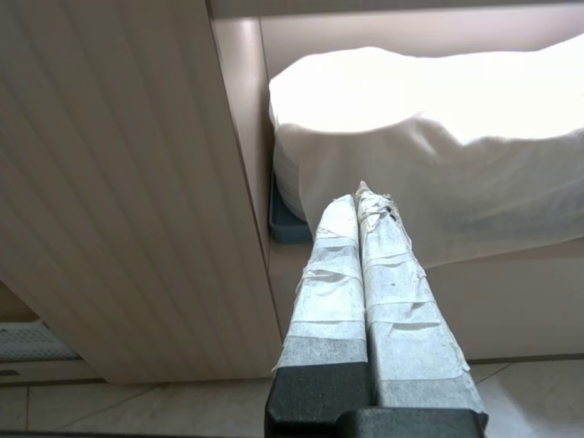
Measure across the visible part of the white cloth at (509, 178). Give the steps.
True size ~ 33.1 cm
Endpoints: (495, 52), (517, 249)
Apparent size = sqrt((517 - 495)**2 + (249 - 52)**2) = 198 px
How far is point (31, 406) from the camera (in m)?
0.924
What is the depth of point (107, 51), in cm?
35.4
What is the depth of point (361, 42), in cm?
71.6
